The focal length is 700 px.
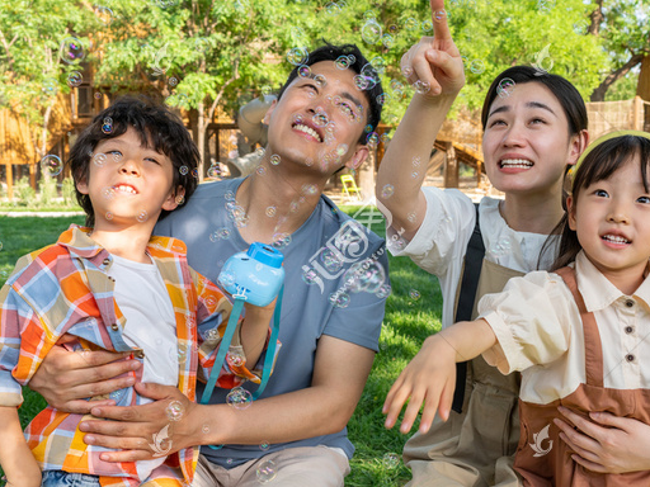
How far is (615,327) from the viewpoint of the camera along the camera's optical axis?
1.76 m

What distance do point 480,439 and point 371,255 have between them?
63cm

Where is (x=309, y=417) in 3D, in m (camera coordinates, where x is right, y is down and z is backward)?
(-0.04, 0.48, -1.95)

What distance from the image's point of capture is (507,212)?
2219mm

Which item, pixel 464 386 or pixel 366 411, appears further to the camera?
pixel 366 411

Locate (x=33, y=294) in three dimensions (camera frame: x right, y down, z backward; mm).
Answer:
(-713, 127, -1759)

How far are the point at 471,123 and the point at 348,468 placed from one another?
18445mm

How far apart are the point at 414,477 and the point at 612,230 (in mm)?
852

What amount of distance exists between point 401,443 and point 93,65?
14.4 m

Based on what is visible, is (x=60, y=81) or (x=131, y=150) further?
(x=60, y=81)

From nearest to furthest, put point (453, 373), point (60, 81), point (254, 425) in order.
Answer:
1. point (453, 373)
2. point (254, 425)
3. point (60, 81)

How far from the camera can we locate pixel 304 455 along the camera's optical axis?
6.50 ft

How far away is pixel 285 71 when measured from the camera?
595 inches

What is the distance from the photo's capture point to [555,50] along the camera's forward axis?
12.4 meters

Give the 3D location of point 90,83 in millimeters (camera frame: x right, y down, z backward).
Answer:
(-5349, -3675, -16397)

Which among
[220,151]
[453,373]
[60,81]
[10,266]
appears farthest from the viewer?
[220,151]

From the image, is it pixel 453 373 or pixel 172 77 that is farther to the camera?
pixel 172 77

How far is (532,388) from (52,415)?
1.22m

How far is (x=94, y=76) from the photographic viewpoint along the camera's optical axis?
45.8 feet

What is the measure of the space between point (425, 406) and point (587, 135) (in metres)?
1.19

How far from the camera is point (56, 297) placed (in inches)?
69.7

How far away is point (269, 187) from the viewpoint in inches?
86.8

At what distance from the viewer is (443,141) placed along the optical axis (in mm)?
19653
